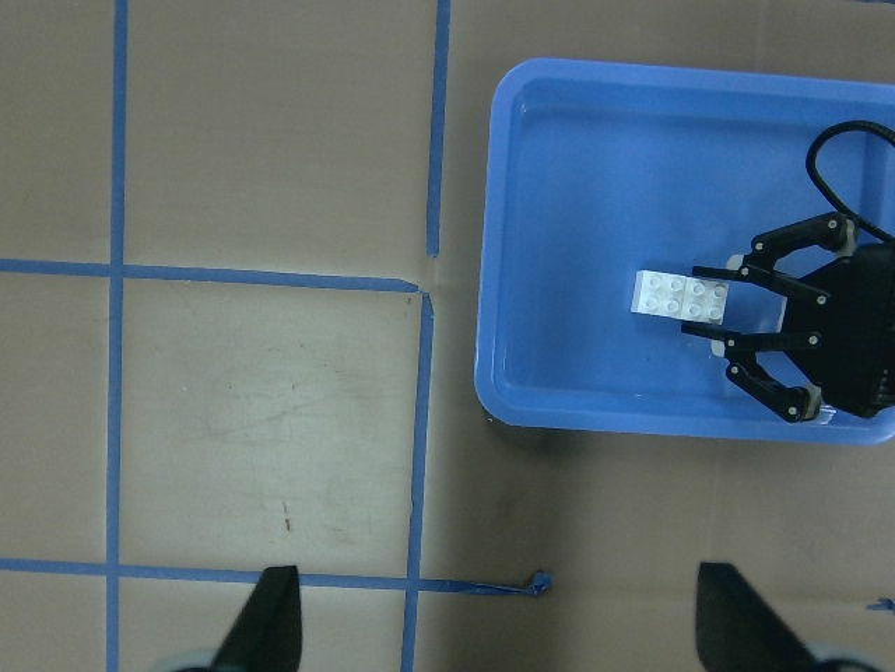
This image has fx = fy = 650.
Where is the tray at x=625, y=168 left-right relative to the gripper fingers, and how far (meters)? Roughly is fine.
right by 0.12
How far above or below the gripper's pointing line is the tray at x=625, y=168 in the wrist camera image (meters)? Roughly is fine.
up by 0.15
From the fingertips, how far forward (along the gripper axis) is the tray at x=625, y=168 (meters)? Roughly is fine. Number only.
0.35
